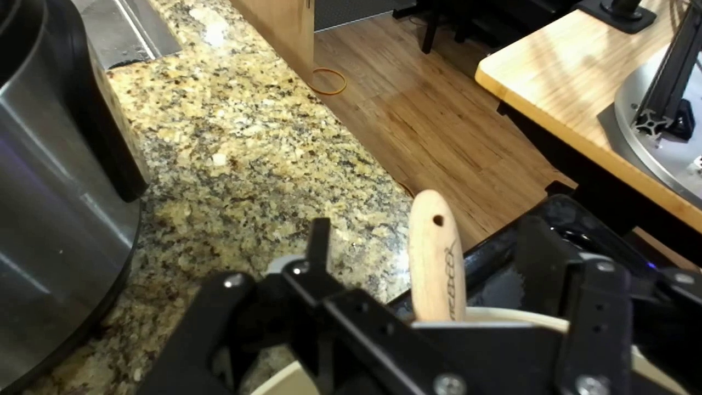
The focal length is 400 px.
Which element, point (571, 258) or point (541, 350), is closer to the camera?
point (541, 350)

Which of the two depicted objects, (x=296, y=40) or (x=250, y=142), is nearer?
(x=250, y=142)

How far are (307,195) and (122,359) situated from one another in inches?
7.12

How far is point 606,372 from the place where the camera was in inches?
2.80

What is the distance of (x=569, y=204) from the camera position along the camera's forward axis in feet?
0.976

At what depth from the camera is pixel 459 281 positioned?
0.523ft

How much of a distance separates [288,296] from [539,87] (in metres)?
0.416

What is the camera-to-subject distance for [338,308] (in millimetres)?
92

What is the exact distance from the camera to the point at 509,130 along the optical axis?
174.3 centimetres

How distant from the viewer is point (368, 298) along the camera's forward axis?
0.315ft

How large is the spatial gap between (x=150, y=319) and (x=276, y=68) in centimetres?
30.4

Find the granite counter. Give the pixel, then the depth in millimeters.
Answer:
(230, 142), 387 millimeters

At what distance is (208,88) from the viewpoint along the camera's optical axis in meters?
0.434

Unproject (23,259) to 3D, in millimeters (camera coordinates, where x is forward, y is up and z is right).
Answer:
(183, -28, -150)

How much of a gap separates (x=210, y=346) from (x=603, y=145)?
0.412 m

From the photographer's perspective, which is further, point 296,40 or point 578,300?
point 296,40

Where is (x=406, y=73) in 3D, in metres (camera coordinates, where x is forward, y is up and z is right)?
(1.932, 0.598, 0.255)

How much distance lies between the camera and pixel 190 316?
9.7 centimetres
